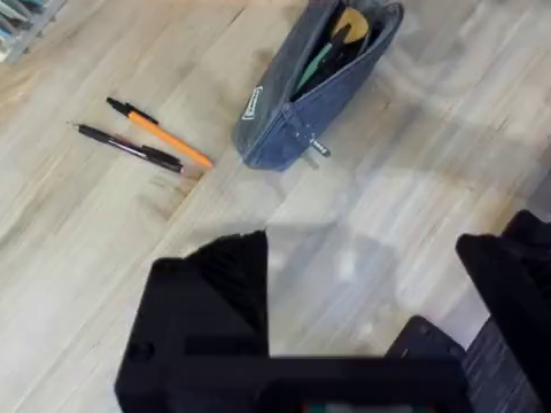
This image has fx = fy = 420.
Camera-to-orange pen at column 160, row 131 range in m?
Answer: 0.481 m
How far away does the black pen at column 129, row 146 sit from the point where this was shot in m?
Answer: 0.480 m
How far apart are the orange pen at column 160, row 131 and the black pen at column 129, row 146 in real space, point to point in m?
Answer: 0.040 m
